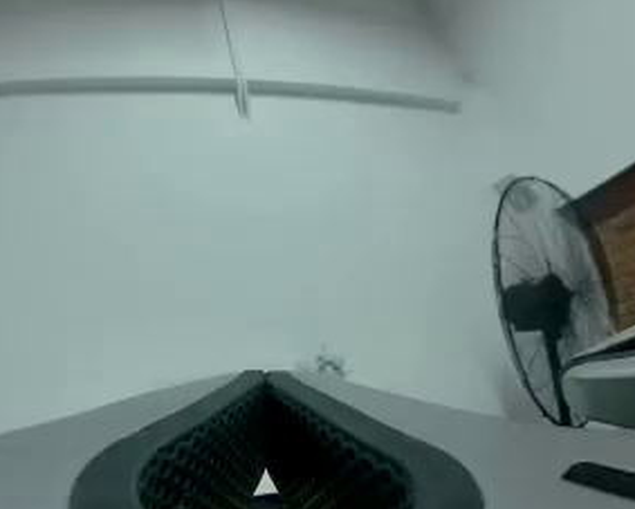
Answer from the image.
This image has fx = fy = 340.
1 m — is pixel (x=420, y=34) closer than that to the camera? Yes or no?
no
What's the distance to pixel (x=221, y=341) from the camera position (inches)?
37.9 in
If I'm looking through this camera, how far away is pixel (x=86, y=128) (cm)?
96.4 cm
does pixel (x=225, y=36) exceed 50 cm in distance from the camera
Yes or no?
yes
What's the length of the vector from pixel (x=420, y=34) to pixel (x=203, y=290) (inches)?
76.2 in
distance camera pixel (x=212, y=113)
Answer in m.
1.180 m
